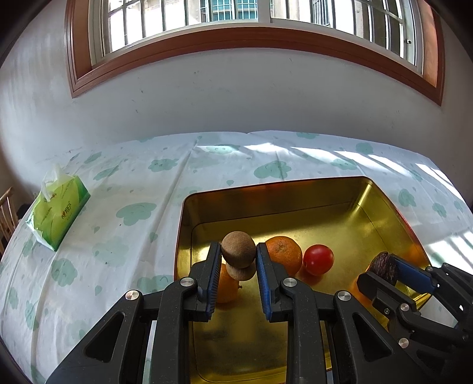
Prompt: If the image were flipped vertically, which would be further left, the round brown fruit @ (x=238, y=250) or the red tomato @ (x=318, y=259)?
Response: The round brown fruit.

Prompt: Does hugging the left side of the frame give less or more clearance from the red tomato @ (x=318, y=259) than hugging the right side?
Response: More.

